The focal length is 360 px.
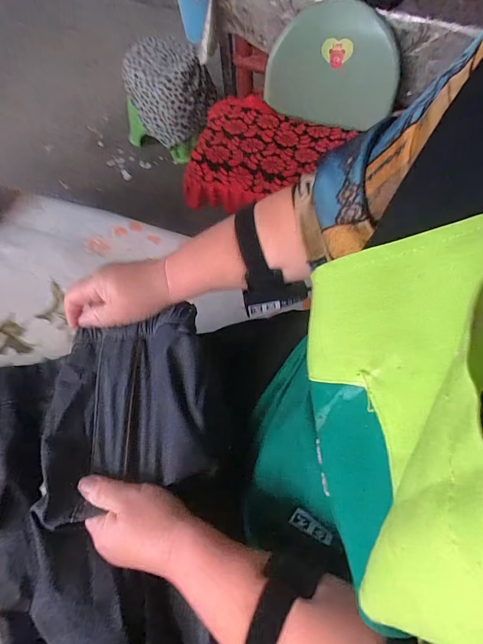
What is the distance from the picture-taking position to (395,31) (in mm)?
786

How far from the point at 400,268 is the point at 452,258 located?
0.02m

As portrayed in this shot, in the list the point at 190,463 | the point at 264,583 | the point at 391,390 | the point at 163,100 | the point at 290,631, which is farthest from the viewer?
the point at 163,100

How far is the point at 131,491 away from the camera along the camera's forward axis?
0.30 m

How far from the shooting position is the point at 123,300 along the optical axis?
1.175ft

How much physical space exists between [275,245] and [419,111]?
14.2 centimetres

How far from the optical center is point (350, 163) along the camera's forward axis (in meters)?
0.26

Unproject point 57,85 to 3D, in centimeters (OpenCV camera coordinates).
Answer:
(-76.1, -98.1, 152.8)

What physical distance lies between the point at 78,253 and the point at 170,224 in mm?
849

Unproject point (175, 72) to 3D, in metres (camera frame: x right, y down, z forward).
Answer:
(-0.208, -0.791, 1.156)

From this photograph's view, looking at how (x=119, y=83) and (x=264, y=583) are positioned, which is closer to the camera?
(x=264, y=583)

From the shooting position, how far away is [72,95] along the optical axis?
1.55 metres

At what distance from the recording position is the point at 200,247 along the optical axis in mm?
342

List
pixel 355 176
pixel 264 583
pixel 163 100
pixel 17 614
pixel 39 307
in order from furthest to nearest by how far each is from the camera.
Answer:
1. pixel 163 100
2. pixel 39 307
3. pixel 17 614
4. pixel 355 176
5. pixel 264 583

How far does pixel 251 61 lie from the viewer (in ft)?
3.36

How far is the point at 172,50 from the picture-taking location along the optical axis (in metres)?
1.18

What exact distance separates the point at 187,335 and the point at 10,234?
49.8cm

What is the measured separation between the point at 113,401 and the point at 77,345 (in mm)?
76

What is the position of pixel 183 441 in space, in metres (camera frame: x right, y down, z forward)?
(-0.050, 0.104, 0.315)

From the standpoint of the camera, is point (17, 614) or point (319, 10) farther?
point (319, 10)

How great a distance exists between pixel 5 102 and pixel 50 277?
4.795 feet

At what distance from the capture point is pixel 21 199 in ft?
2.26

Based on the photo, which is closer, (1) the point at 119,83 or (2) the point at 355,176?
(2) the point at 355,176
